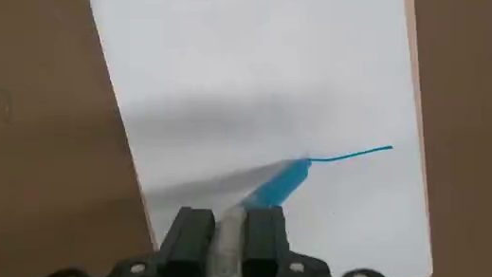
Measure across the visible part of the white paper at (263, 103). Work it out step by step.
True size ≈ 22.1 cm
Edge pixels: (122, 118), (418, 87)
Size in the image = √((418 − 122)² + (118 − 87)²) = 298 px
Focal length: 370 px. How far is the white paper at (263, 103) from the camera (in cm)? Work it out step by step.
Distance from the camera = focal length × true size / size in the image = 370 × 22.1 / 298 = 27.4 cm
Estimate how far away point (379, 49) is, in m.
0.27
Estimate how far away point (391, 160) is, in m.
0.29
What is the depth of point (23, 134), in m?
0.24
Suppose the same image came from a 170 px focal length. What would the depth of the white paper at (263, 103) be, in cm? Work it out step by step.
Distance from the camera = focal length × true size / size in the image = 170 × 22.1 / 298 = 12.6 cm
